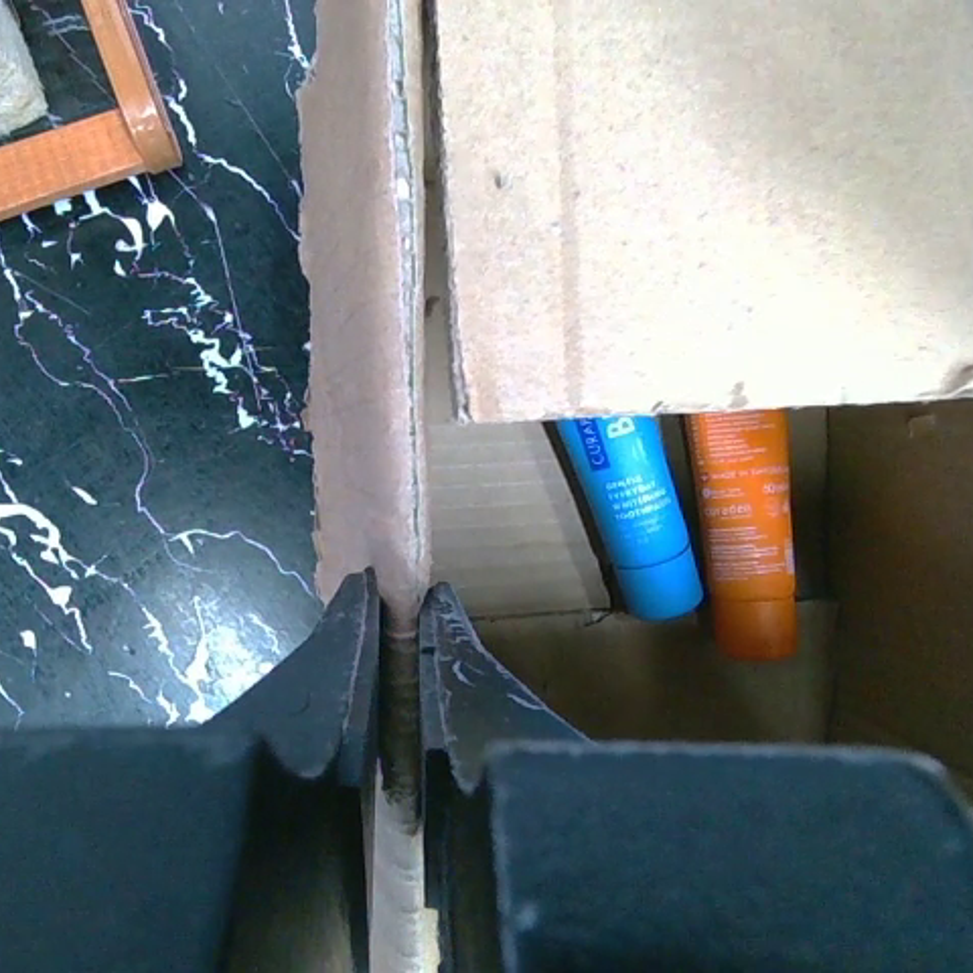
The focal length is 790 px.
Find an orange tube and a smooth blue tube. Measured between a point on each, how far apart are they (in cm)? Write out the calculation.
Orange tube: at (746, 532), depth ~ 28.5 cm
Smooth blue tube: at (635, 519), depth ~ 28.6 cm
Difference across the image ~ 4.1 cm
Depth difference = 28.6 - 28.5 = 0.1 cm
Total distance = sqrt(difference across the image**2 + depth difference**2) = sqrt(4.1**2 + 0.1**2) = 4.1 cm
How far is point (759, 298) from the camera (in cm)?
12.6
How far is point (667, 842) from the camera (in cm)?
3.1
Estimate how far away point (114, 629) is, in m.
0.30
